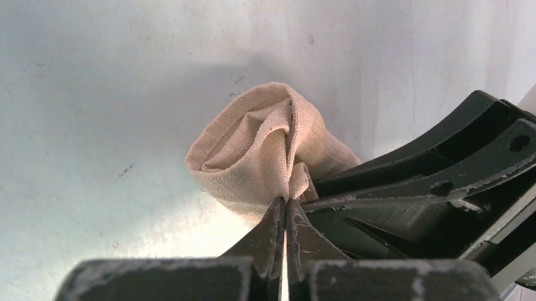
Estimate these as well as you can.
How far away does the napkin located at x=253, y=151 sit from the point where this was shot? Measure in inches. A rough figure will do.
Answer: Approximately 5 in.
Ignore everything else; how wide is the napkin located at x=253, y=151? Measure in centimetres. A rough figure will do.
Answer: Best guess: 7 cm.
